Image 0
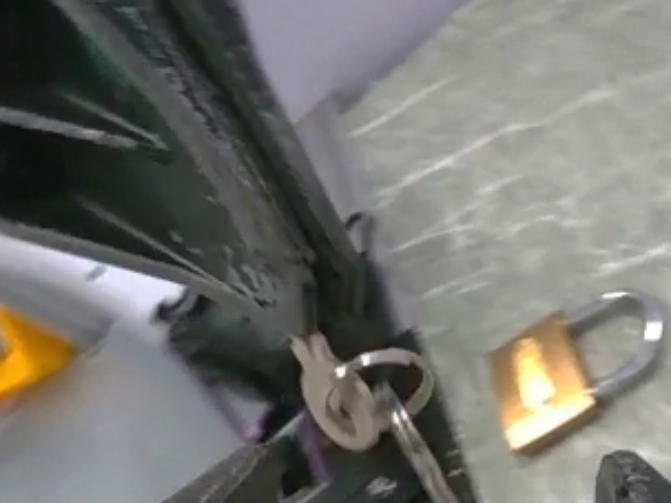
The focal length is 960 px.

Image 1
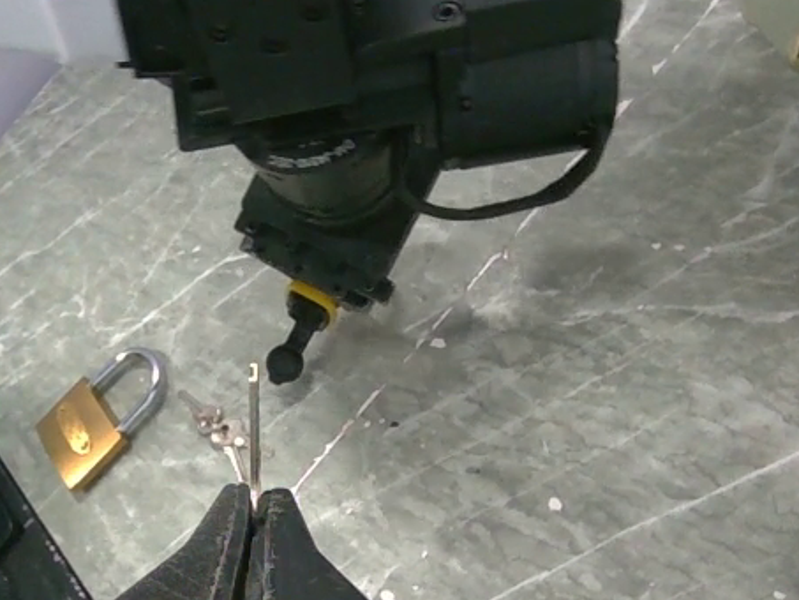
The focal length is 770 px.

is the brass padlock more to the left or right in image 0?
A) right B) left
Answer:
A
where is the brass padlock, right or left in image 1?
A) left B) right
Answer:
A
